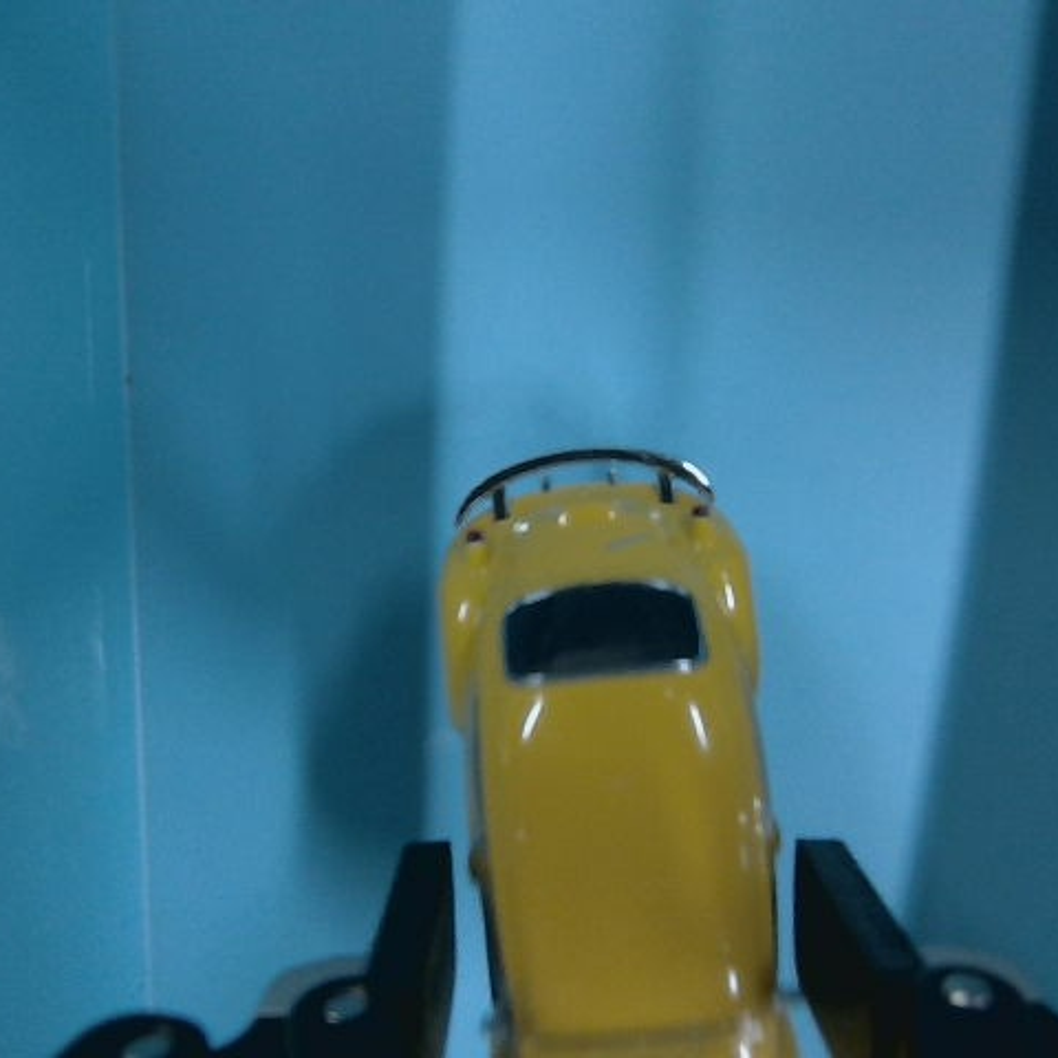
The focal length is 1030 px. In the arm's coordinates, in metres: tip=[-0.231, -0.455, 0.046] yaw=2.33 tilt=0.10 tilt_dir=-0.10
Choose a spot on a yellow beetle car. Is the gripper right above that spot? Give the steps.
Yellow beetle car: at (600, 644)
Going straight down, the gripper lands at: (620, 898)
Error right in the picture ≈ -0.003 m
Error up in the picture ≈ 0.048 m
Picture right, in the arm's axes = (cos(yaw), sin(yaw)) = (cos(2.33), sin(2.33)) = (-0.688, 0.725)
Picture up, in the arm's axes = (-sin(yaw), cos(yaw)) = (-0.725, -0.688)
Move = error right × picture right + error up × picture up = -0.003 × (-0.688, 0.725) + 0.048 × (-0.725, -0.688) = (-0.033, -0.035) m
Target = tip + move = (-0.231, -0.455) + (-0.033, -0.035) = (-0.264, -0.490) m
Distance to move = √((-0.033)² + (-0.035)²) = 0.048 m
Lined up (within 0.02 m)? 0.048 ≥ 0.02, so no
